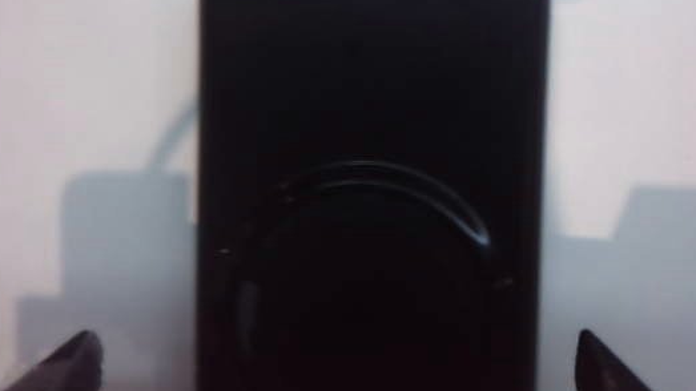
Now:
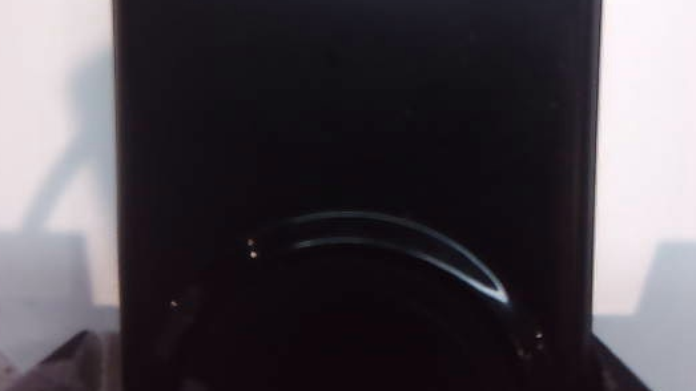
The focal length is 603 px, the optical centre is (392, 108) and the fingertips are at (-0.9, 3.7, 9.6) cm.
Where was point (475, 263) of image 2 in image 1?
[457, 201]
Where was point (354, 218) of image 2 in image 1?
[367, 166]
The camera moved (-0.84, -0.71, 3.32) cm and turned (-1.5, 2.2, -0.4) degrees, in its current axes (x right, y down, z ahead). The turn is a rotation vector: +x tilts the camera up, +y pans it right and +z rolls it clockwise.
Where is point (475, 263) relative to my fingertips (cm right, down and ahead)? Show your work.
Same point in image 1: (457, 201)
Lens distortion: small
Without the rotation = (457, 201) rotated by (1.5, -2.2, 0.4) degrees = (433, 185)
Disparity in y = 185 - 263 = -78 px
Pixels from centre = 185 - 108 = 77 px
Depth = (focal length · move down - pixels from centre · move ahead) / disparity = (603 · (-0.71) - 77 · 3.32) / (-78) = (-428.13 - 255.64) / (-78) = -683.77 / (-78) = 8.8 cm
Right of the camera = (x - centre x) · depth / focal length = (475 - 392) · 8.8 / 603 = 1.2 cm
Down from the camera = (y - centre y) · depth / focal length = (263 - 108) · 8.8 / 603 = 2.3 cm
Offset = (right, down, depth) - fingertips = (1.2, 2.3, 8.8) - (-0.9, 3.7, 9.6) = (2.1, -1.4, -0.8) cm
Would the fingertips close on that exact spot? maybe
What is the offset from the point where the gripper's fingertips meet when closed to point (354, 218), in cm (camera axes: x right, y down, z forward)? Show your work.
Same point in image 1: (367, 166)
Lens distortion: small
Without the rotation = (367, 166) rotated by (1.5, -2.2, 0.4) degrees = (343, 150)
Disparity in y = 150 - 218 = -68 px
Pixels from centre = 150 - 108 = 42 px
Depth = (focal length · move down - pixels from centre · move ahead) / disparity = (603 · (-0.71) - 42 · 3.32) / (-68) = (-428.13 - 139.44) / (-68) = -567.57 / (-68) = 8.3 cm
Right of the camera = (x - centre x) · depth / focal length = (354 - 392) · 8.3 / 603 = -0.5 cm
Down from the camera = (y - centre y) · depth / focal length = (218 - 108) · 8.3 / 603 = 1.5 cm
Offset = (right, down, depth) - fingertips = (-0.5, 1.5, 8.3) - (-0.9, 3.7, 9.6) = (0.4, -2.2, -1.3) cm
Would the fingertips close on that exact spot? no
